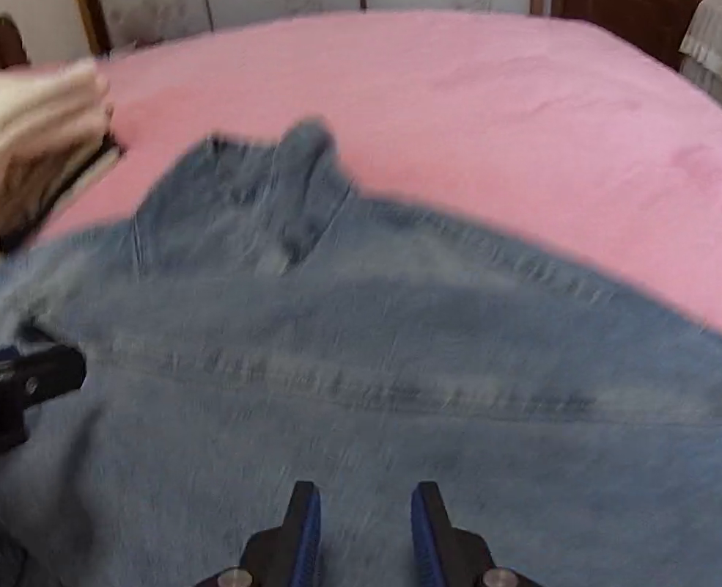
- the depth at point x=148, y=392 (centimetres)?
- That's 18 centimetres.
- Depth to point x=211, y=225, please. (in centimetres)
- The depth is 27 centimetres.
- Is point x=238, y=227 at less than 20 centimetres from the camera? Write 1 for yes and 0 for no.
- 0
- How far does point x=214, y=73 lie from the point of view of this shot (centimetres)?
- 69 centimetres.
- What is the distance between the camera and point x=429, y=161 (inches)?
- The depth is 13 inches.
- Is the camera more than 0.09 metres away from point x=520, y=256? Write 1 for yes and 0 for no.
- 1
